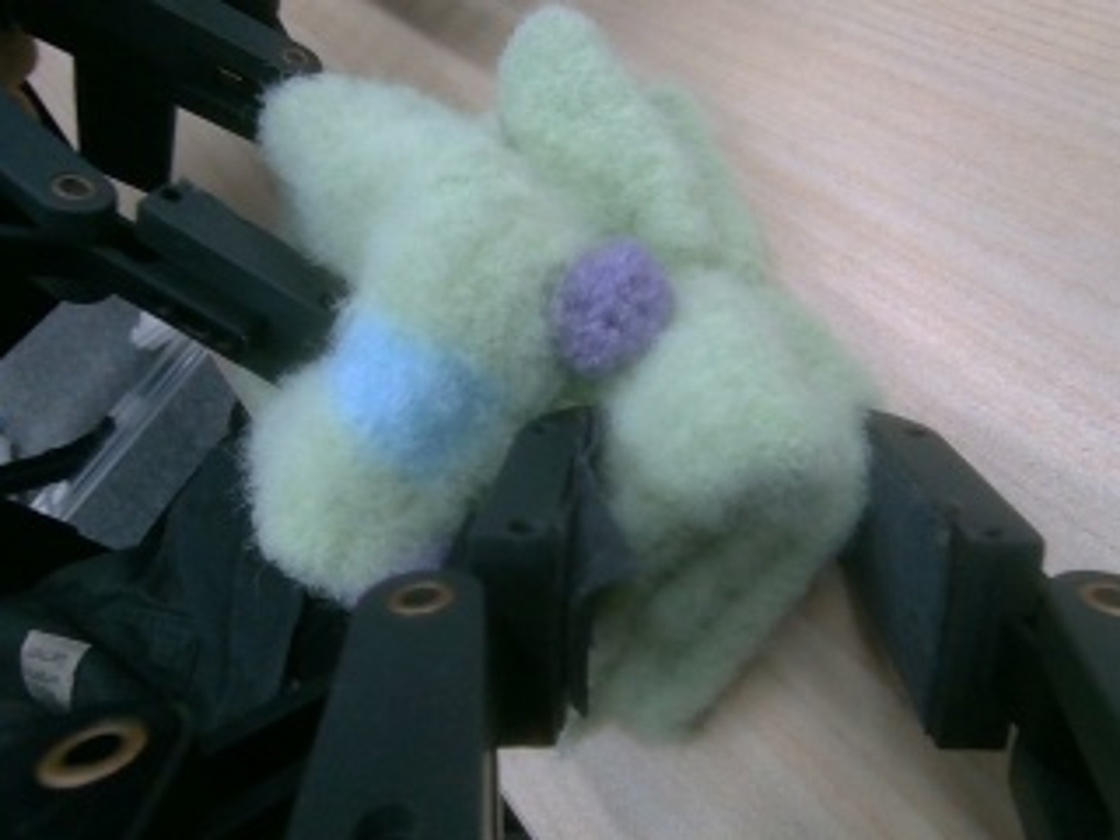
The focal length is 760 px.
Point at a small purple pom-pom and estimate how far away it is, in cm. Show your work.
Position in the image: (610, 302)
Endpoints: (557, 331), (664, 278)
Span in pixels = √((664 - 557)² + (331 - 278)²) = 119 px
Physical span ≈ 1.4 cm
Distance = focal length · physical span / span in pixels = 760 · 1.4 / 119 = 8.9 cm
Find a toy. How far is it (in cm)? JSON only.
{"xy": [533, 236], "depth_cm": 9.0}
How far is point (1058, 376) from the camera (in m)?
0.11
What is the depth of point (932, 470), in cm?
7.8
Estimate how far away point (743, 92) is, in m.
0.15
